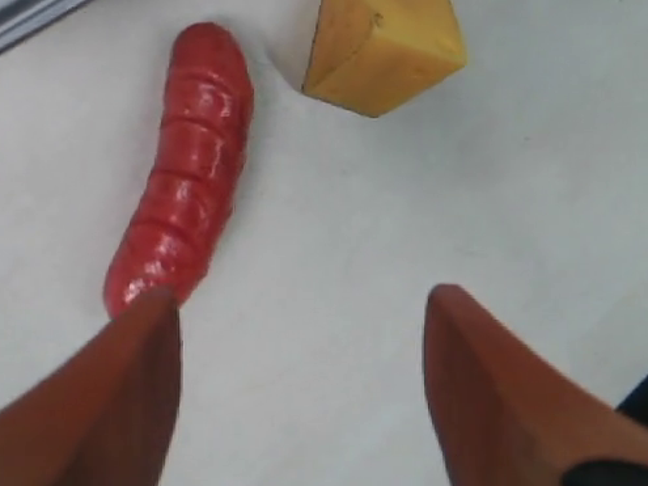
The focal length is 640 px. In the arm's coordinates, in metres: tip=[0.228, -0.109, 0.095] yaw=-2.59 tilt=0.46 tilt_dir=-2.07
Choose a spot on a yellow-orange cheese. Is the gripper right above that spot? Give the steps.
Yellow-orange cheese: pixel (382, 11)
Going straight down, the gripper lands at: (201, 244)
Error right in the image ≈ 0.054 m
Error up in the image ≈ 0.067 m
Image right, in the arm's axes = (cos(yaw), sin(yaw)) = (cos(-2.59), sin(-2.59)) = (-0.852, -0.524)
Image up, in the arm's axes = (-sin(yaw), cos(yaw)) = (0.524, -0.852)
Move = error right × image right + error up × image up = 0.054 × (-0.852, -0.524) + 0.067 × (0.524, -0.852) = (-0.011, -0.085) m
New position = tip + move = (0.228, -0.109) + (-0.011, -0.085) = (0.217, -0.194) m
Distance to move = √((-0.011)² + (-0.085)²) = 0.086 m
Lined up (within 0.02 m)? 0.086 ≥ 0.02, so no
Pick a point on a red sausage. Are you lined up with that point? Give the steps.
Red sausage: pixel (189, 167)
Going straight down, the gripper lands at: (201, 244)
Error right in the image ≈ -0.002 m
Error up in the image ≈ 0.021 m
Image right, in the arm's axes = (cos(yaw), sin(yaw)) = (cos(-2.59), sin(-2.59)) = (-0.852, -0.524)
Image up, in the arm's axes = (-sin(yaw), cos(yaw)) = (0.524, -0.852)
Move = error right × image right + error up × image up = -0.002 × (-0.852, -0.524) + 0.021 × (0.524, -0.852) = (0.013, -0.017) m
New position = tip + move = (0.228, -0.109) + (0.013, -0.017) = (0.241, -0.126) m
Distance to move = √(0.013² + (-0.017)²) = 0.021 m
Lined up (within 0.02 m)? 0.021 ≥ 0.02, so no
